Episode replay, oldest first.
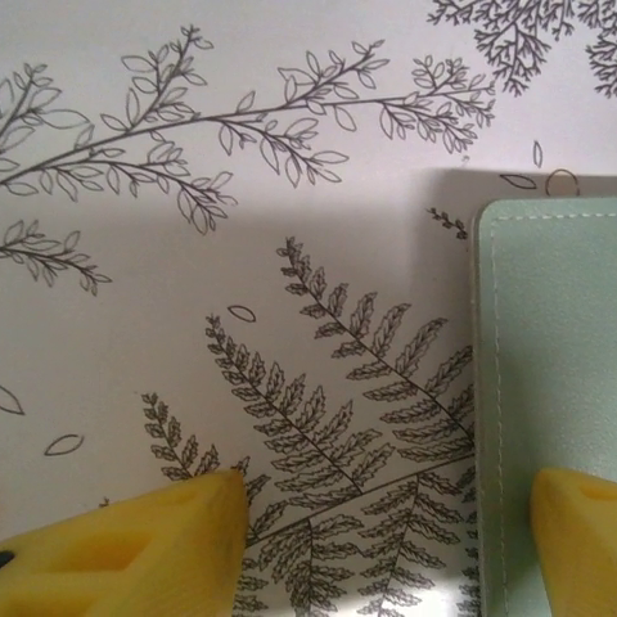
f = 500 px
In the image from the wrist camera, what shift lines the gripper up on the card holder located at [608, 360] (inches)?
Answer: 1.7 to the right, then 0.8 up
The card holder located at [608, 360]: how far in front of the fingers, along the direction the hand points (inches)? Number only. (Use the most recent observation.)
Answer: 0.6
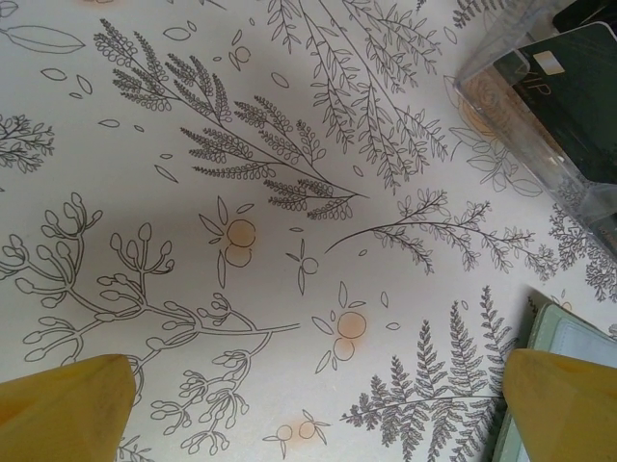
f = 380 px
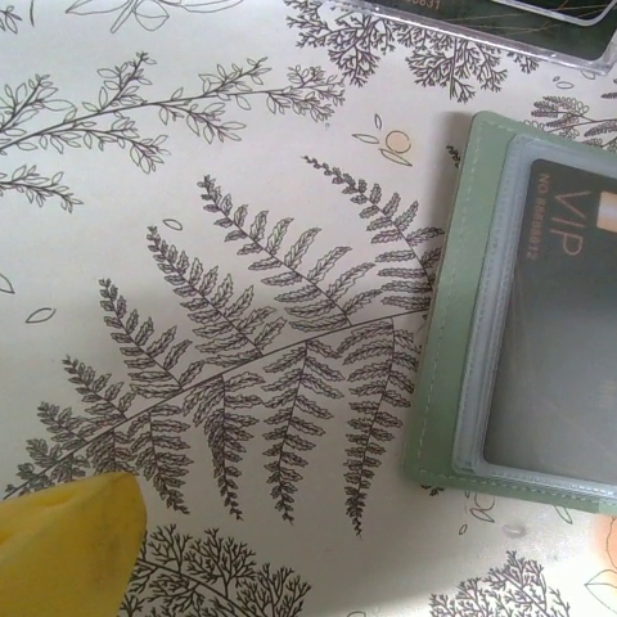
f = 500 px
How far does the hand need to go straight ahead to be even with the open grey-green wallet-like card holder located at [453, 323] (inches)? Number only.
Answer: 2.1
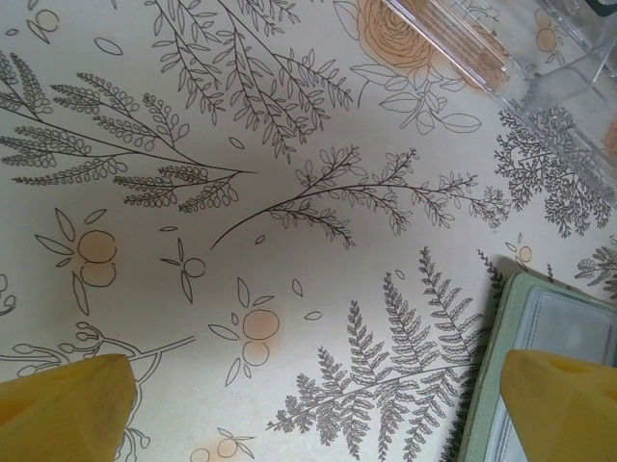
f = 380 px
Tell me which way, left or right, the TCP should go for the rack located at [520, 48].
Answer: right
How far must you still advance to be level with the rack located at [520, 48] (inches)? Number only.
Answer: 4.8
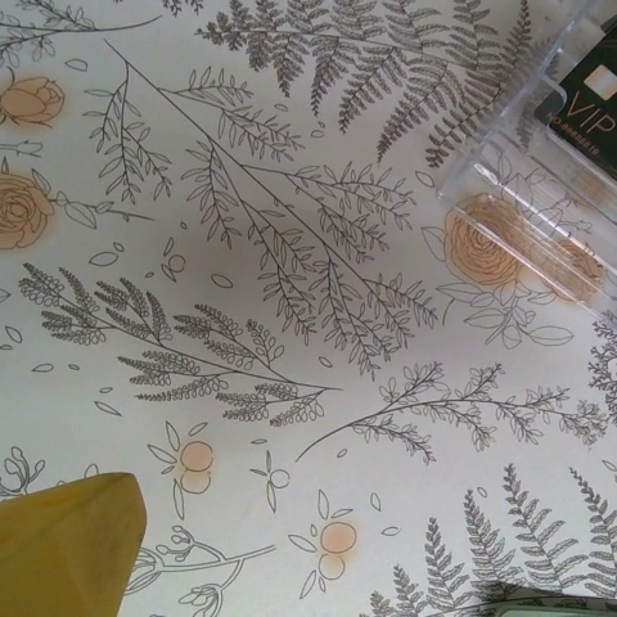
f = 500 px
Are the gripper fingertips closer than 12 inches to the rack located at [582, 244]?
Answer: yes
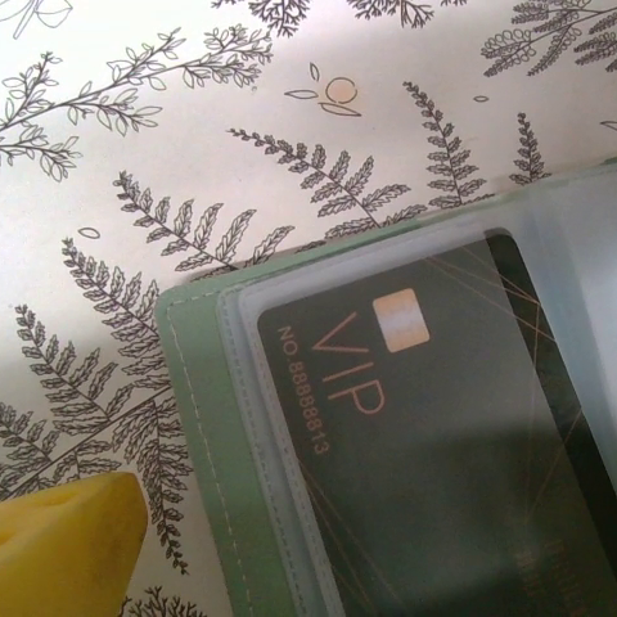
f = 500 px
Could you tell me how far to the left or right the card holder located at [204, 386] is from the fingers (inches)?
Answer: 1.6 to the left
